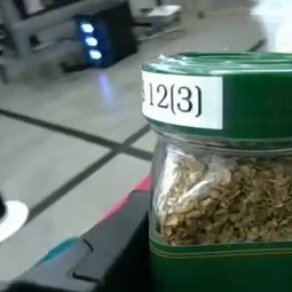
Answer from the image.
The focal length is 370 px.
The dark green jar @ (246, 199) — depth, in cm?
6.3 centimetres

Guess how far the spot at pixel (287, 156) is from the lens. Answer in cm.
6.4 centimetres

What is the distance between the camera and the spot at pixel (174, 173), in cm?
6.8 centimetres

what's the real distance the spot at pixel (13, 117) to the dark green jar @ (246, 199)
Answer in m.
3.142 metres

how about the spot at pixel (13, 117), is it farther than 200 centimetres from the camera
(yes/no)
yes

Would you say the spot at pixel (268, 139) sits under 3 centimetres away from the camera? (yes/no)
no

